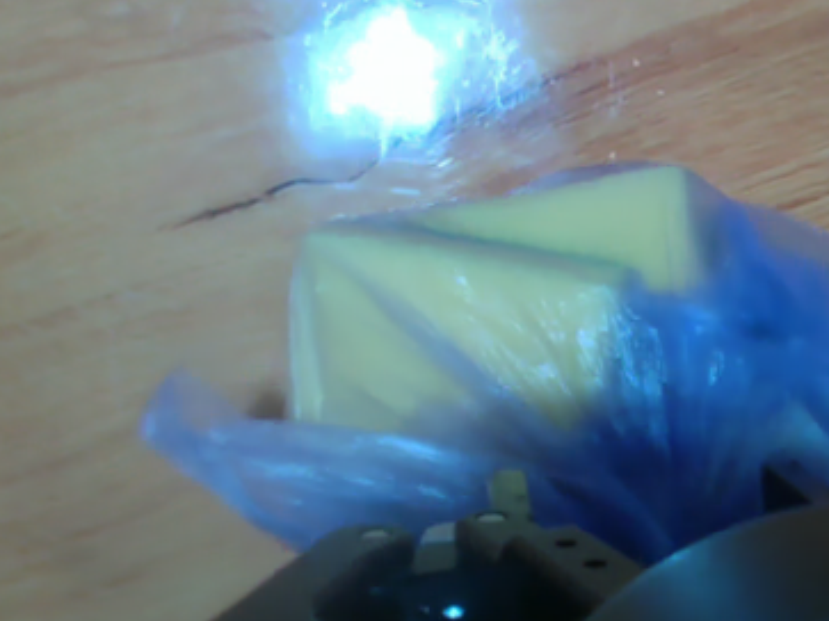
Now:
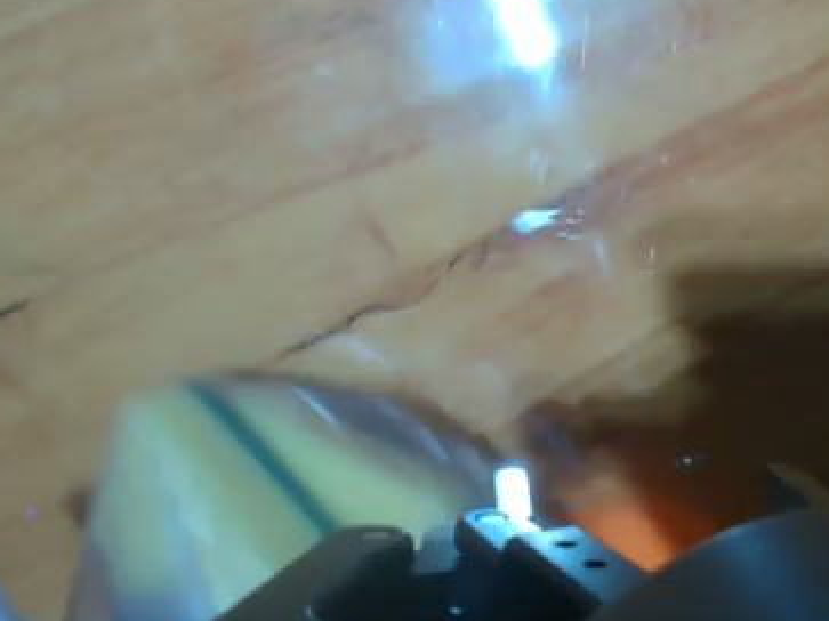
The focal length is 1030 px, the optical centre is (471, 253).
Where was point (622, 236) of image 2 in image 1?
[581, 137]
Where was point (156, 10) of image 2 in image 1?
out of view
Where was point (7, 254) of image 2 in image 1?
out of view
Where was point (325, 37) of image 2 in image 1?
out of view
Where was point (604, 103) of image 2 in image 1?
out of view
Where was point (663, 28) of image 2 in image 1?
out of view
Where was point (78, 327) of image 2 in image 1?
out of view
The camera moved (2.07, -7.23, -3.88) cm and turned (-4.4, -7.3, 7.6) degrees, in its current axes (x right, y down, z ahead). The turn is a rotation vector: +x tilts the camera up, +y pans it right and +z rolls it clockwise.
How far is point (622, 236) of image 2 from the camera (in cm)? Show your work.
Same point in image 1: (581, 137)
Lens distortion: small
Without the rotation = (581, 137) rotated by (4.4, 7.3, -7.6) degrees = (696, 30)
Shift in y = 30 - 236 = -206 px
Pixels from centre = 30 - 253 = -223 px
Depth = (focal length * move down - pixels from centre * move ahead) / shift = (1030 * (-7.23) - (-223) * (-3.88)) / (-206) = (-7446.9 - 865.24) / (-206) = -8312.14 / (-206) = 40.4 cm
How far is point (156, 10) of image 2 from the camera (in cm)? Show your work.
Same point in image 1: out of view, so can't triangulate
Depth ≈ 41.7 cm
